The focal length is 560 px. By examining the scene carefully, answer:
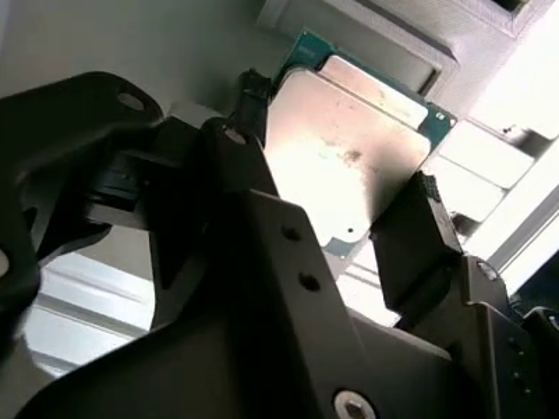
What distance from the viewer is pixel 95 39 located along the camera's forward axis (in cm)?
17.3

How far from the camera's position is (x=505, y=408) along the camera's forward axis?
0.081 meters

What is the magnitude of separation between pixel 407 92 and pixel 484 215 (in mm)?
91

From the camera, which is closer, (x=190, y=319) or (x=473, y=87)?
(x=190, y=319)

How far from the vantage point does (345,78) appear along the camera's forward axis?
0.138 metres

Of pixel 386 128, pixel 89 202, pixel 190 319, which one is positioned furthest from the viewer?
pixel 386 128

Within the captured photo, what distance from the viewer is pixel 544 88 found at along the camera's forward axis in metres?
0.185

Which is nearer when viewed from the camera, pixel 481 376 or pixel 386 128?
pixel 481 376

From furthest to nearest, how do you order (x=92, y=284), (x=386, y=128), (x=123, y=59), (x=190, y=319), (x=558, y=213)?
(x=92, y=284) > (x=558, y=213) > (x=123, y=59) > (x=386, y=128) > (x=190, y=319)

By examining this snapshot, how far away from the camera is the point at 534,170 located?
203 mm

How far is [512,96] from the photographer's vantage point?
0.188 m

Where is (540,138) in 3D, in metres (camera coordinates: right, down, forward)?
(0.093, -0.025, 0.196)

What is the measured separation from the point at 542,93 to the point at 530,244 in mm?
64

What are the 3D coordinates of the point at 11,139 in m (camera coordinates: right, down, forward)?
(-0.040, -0.010, 0.085)

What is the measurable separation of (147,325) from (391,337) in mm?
180

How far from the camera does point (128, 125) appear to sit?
0.343 ft

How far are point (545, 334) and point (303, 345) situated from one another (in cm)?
7.0

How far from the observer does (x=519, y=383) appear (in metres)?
0.090

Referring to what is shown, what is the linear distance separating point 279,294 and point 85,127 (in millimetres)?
47

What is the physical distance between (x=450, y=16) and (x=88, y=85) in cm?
10.9

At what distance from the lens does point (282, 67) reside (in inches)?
5.48

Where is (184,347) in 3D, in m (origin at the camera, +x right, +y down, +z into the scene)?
(-0.013, 0.019, 0.074)

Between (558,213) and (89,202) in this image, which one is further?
(558,213)
